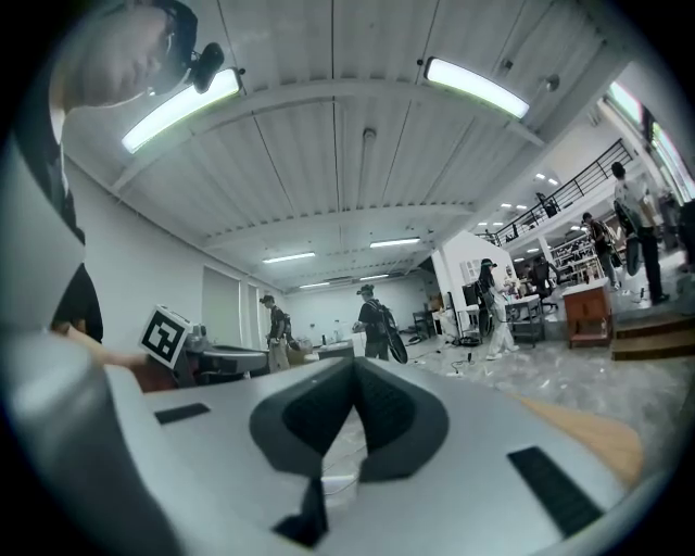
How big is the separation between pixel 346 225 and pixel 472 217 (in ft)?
9.160

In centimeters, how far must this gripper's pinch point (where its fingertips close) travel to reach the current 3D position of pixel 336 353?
213.2

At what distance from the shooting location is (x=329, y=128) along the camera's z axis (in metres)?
1.318

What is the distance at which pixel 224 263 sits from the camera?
3.361 m

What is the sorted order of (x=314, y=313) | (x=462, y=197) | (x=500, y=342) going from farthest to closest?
(x=314, y=313) → (x=462, y=197) → (x=500, y=342)

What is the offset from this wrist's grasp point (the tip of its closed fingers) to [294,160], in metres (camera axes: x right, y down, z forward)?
(-0.682, -1.386, 1.502)

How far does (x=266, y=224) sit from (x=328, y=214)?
3.666ft

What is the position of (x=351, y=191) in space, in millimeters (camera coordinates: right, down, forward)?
(-45, -1253, 2298)

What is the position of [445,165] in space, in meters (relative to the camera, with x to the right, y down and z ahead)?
(1.324, -1.590, 1.933)

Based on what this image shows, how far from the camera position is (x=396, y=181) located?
222.1cm

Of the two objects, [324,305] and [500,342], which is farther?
[324,305]

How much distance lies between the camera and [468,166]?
193.2cm

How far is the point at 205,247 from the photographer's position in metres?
2.491

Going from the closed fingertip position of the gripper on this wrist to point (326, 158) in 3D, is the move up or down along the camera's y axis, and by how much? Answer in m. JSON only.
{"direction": "up", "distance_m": 1.429}

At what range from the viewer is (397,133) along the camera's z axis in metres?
1.436

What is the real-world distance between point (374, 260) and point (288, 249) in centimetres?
268.1

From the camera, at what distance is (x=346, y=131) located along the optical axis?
4.528 feet

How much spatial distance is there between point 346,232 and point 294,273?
7.487 ft

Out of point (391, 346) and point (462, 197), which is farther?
point (462, 197)

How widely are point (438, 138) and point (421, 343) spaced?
4.641 m

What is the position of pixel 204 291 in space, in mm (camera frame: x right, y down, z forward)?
(-3104, 342, 2695)

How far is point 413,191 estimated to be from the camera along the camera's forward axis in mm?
2469

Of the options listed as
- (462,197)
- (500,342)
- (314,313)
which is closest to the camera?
(500,342)

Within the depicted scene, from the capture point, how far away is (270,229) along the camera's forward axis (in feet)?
8.580

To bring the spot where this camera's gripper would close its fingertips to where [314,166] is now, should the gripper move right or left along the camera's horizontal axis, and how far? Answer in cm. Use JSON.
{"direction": "left", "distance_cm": 48.0}

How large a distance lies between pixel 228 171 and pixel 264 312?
4338mm

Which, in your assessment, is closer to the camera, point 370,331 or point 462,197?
point 370,331
